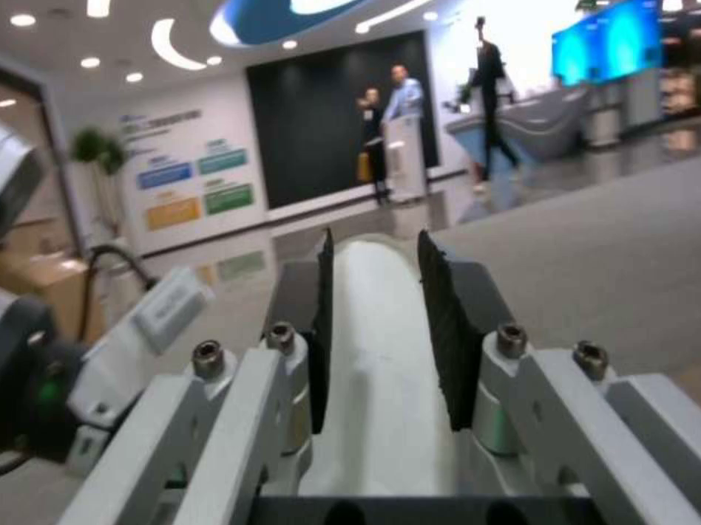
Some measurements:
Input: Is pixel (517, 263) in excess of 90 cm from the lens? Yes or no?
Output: Yes.
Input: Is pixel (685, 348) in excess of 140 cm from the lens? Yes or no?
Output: No.
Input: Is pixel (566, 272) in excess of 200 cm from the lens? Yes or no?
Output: No.
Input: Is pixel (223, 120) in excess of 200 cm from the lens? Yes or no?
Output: Yes.
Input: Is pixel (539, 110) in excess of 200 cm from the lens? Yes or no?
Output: Yes.
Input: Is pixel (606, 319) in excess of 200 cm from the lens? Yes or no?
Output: No.
